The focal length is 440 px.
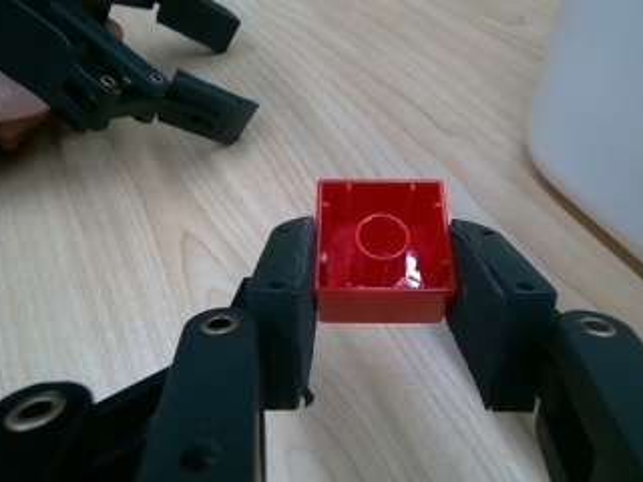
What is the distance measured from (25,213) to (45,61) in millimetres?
80

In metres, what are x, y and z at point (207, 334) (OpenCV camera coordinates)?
(-0.018, 0.015, 0.070)

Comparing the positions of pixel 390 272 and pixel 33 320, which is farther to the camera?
pixel 33 320

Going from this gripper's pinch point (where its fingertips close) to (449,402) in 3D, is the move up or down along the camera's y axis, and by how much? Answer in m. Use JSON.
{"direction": "down", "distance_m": 0.045}

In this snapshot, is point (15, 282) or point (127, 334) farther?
point (15, 282)

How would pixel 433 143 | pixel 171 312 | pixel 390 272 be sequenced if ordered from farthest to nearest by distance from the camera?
pixel 433 143, pixel 171 312, pixel 390 272

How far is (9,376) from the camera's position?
163mm

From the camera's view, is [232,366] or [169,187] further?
[169,187]

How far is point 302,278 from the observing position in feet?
0.268

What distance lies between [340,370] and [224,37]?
20.3 centimetres

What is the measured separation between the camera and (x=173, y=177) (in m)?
0.209

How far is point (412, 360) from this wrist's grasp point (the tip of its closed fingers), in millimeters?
51

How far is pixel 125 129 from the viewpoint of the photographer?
233mm

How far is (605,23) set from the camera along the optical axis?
116mm

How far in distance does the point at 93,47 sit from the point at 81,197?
7.3cm

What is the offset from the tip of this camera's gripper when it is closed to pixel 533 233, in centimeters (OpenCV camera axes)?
(6.9, -0.9, 5.6)

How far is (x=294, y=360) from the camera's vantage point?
78mm

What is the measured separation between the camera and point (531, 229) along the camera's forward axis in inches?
6.65

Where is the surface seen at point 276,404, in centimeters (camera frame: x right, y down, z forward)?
(-0.8, 3.0, 8.1)

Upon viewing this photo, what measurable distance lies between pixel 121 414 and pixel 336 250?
0.059 meters

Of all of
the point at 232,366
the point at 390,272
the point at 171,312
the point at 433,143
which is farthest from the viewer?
the point at 433,143

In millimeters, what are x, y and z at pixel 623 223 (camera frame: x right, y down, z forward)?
(105, -6, 144)

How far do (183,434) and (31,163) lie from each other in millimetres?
227

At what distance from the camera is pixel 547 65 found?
147mm

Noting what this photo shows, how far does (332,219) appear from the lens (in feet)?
0.367

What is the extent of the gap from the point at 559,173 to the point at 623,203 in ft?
0.088

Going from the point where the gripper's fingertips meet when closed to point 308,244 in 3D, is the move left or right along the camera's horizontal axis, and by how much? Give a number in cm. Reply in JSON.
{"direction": "left", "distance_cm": 1.8}
